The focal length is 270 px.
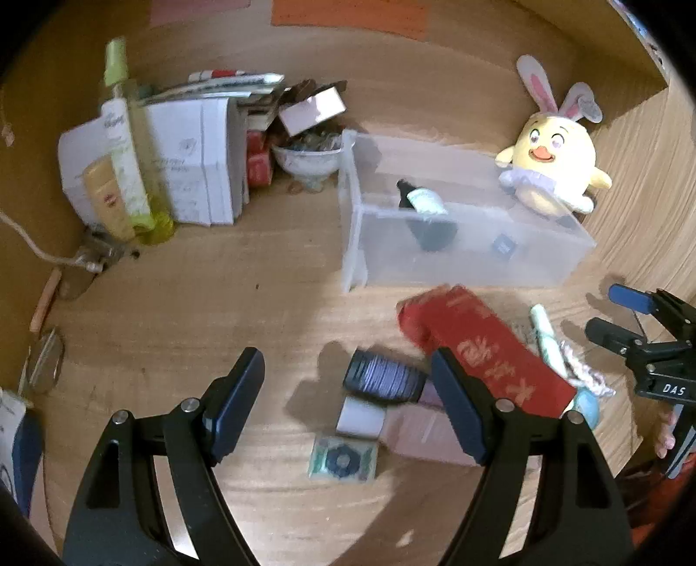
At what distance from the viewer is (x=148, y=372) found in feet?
0.469

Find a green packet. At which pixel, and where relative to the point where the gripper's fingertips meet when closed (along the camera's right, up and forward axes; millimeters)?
(344, 457), offset (-2, -57, -13)

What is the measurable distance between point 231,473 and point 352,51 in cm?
44.7

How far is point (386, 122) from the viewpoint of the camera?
34.7 centimetres

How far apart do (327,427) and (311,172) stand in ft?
0.874

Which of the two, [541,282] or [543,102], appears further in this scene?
[543,102]

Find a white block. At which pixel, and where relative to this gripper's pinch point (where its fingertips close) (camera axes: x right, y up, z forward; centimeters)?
(361,418), offset (0.8, -3.7, -0.2)

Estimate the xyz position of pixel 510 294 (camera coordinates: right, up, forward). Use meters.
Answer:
(0.158, -0.013, 0.226)

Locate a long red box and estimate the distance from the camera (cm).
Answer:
[479,344], 14.8 cm

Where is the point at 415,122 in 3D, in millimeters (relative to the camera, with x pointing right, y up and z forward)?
(103, 243, 350)

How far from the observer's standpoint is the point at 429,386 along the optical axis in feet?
0.456

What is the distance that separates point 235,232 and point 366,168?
16.4 centimetres

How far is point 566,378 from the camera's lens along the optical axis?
0.137 m

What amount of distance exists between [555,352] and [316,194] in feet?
0.970

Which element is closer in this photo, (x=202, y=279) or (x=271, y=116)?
(x=202, y=279)

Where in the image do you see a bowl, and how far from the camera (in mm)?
(309, 161), 278 mm

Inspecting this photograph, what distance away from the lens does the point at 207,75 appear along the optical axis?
23.4 centimetres

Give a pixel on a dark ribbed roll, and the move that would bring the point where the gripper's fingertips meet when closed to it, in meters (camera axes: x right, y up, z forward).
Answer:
[383,376], offset (0.020, -0.017, 0.008)

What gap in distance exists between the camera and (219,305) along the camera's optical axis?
190 mm

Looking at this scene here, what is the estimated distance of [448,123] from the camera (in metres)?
0.353

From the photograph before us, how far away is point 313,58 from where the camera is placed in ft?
0.854

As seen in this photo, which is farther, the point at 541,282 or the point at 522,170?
the point at 522,170

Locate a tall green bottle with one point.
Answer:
(126, 143)
